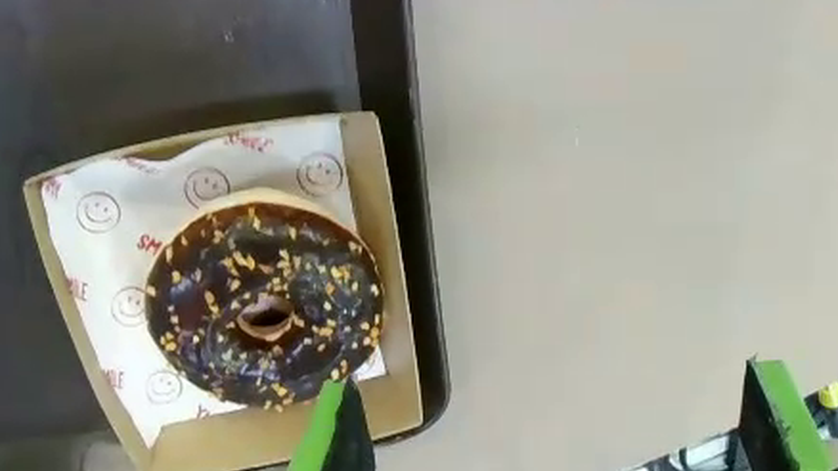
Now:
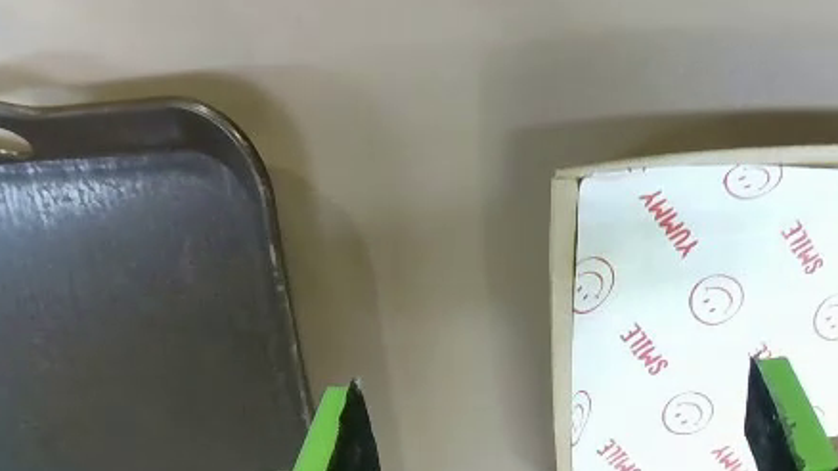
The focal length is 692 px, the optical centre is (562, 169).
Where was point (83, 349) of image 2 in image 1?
out of view
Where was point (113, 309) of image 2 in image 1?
out of view
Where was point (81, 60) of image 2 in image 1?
out of view
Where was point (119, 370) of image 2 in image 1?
out of view
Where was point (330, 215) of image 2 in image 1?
out of view
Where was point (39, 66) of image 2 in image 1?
out of view
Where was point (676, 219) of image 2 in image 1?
out of view
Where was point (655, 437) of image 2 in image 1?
out of view
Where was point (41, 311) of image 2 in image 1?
out of view
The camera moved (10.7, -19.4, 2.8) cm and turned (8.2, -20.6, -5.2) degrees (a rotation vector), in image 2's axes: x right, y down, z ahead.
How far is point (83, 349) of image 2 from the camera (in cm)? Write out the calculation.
Same point in image 1: out of view, so can't triangulate
Depth ~ 20.8 cm
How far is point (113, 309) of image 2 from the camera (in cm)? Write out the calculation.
Same point in image 1: out of view, so can't triangulate
Depth ~ 20.4 cm
